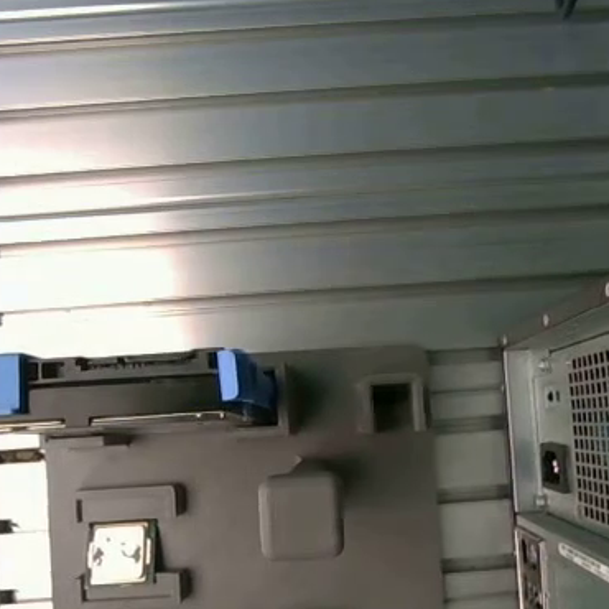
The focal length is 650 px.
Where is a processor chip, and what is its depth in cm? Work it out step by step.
Pixel: (119, 547)
Edges: (88, 553), (152, 553)
Size in pixels = 152 - 88 = 64 px
Physical size ≈ 3.5 cm
Distance from the camera = focal length * physical size / size in pixels = 650 * 3.5 / 64 = 35.5 cm
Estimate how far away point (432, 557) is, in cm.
36.7
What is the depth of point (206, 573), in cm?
36.4
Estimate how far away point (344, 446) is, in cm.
36.8
